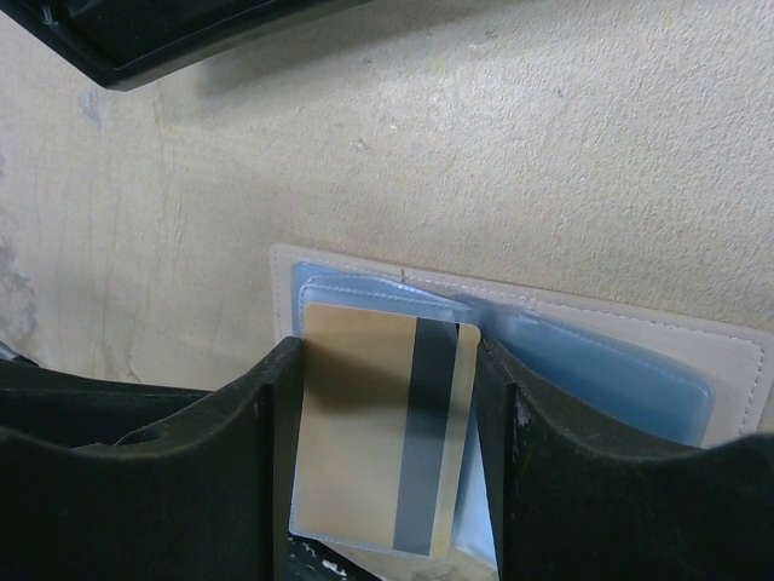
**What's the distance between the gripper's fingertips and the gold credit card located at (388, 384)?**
1.1 centimetres

